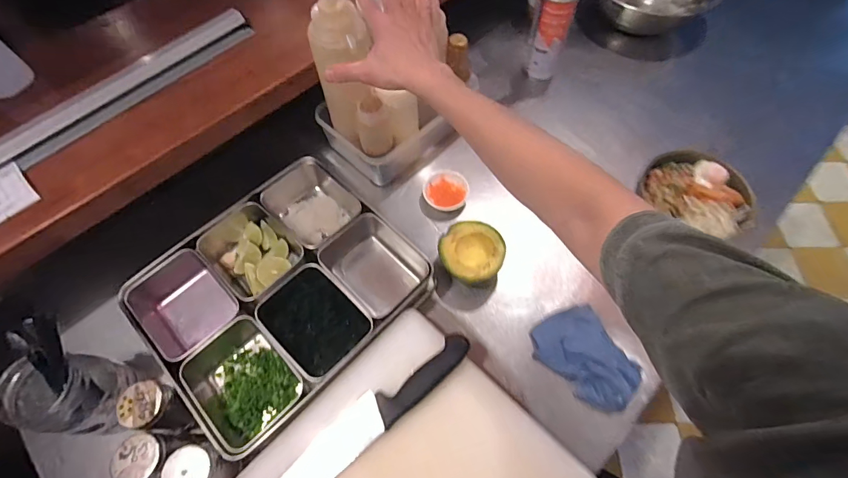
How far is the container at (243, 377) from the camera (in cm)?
50.6
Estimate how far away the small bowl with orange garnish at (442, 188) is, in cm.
66.2
